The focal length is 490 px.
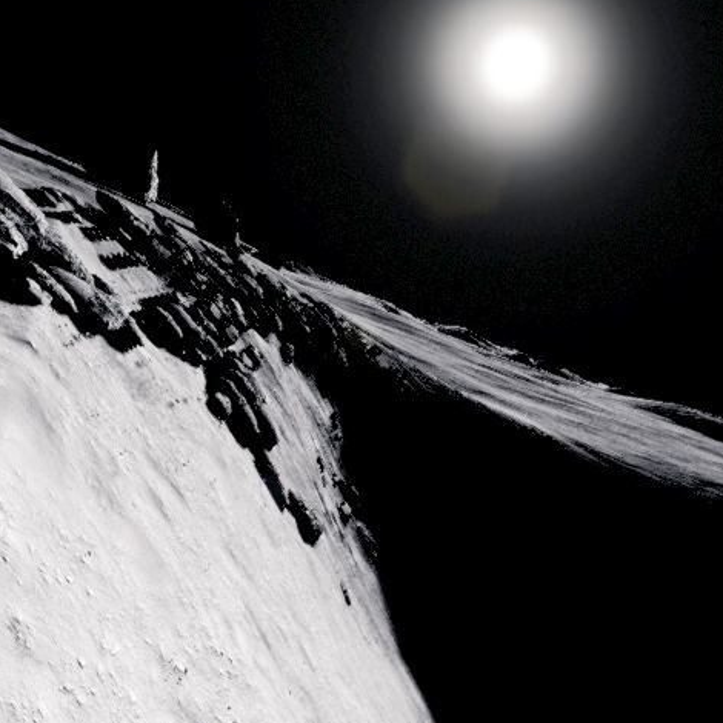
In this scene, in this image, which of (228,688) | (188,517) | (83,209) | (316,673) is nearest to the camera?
(228,688)

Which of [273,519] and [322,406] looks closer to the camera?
[273,519]

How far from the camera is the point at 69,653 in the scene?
3.70m

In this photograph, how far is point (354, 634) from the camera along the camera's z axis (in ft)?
48.9

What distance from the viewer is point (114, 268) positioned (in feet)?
44.6

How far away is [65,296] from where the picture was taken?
826 centimetres

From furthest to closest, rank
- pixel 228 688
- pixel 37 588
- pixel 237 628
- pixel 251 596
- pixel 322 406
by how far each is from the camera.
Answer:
1. pixel 322 406
2. pixel 251 596
3. pixel 237 628
4. pixel 228 688
5. pixel 37 588

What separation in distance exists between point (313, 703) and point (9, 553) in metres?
7.33

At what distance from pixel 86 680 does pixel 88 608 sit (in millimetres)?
720

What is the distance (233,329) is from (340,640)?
36.2 feet

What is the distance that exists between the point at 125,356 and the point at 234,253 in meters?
19.1

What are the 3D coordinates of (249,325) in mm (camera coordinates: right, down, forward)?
(-5161, -1564, 22044)

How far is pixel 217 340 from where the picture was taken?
1767 cm

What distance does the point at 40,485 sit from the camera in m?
4.69

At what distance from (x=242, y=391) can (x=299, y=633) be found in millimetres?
7475

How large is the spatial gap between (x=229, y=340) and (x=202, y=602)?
38.9 ft

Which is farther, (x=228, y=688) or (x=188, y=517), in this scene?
(x=188, y=517)

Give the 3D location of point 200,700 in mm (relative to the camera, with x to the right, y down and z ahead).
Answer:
(-1861, 3900, 5199)

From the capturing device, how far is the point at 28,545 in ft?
13.1

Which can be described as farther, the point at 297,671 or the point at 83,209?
the point at 83,209

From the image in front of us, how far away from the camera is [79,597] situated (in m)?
4.23

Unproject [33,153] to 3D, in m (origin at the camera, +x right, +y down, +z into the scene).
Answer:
(-31.66, -19.82, 46.18)

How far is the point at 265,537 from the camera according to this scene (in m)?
11.6
